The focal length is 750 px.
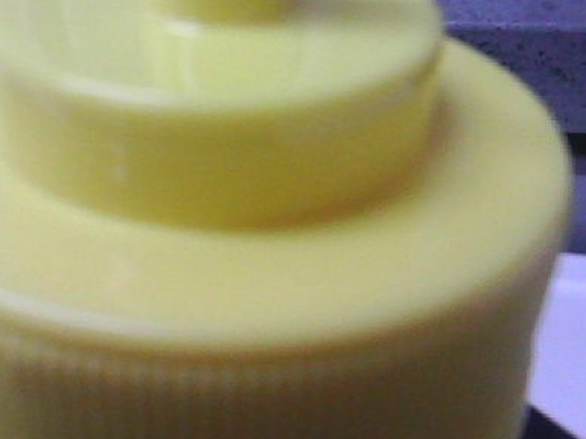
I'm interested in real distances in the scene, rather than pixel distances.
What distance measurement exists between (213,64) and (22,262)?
0.025 metres

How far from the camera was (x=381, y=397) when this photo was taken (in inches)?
2.78

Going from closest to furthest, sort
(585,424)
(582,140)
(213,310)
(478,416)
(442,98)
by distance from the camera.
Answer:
(213,310)
(478,416)
(442,98)
(585,424)
(582,140)

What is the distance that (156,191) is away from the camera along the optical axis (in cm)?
6.6

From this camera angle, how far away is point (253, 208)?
0.223 feet

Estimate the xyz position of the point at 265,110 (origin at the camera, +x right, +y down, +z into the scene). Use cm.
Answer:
(-0.2, -1.0, 6.6)

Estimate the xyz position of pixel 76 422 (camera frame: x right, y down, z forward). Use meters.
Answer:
(-0.018, 0.017, 0.063)

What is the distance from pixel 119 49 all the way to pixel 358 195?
28 millimetres

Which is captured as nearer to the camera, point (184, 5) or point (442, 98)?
point (184, 5)

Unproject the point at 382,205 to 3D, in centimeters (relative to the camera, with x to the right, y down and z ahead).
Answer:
(0.9, -0.2, 7.9)

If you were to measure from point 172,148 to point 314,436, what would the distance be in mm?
27

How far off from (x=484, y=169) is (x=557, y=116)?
15.1cm

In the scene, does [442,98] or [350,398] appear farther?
[442,98]

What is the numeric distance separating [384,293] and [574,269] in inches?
9.99

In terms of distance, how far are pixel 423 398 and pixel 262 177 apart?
0.028 metres

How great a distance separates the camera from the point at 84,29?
0.073m

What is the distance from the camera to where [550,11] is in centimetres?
27.2

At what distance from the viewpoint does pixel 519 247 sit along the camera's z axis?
0.158m

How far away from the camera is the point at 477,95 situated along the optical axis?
0.771 ft

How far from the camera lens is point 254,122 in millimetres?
65

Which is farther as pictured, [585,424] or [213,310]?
[585,424]

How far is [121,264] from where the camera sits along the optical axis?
0.063 meters

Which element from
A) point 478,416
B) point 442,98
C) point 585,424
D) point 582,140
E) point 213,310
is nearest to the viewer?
point 213,310
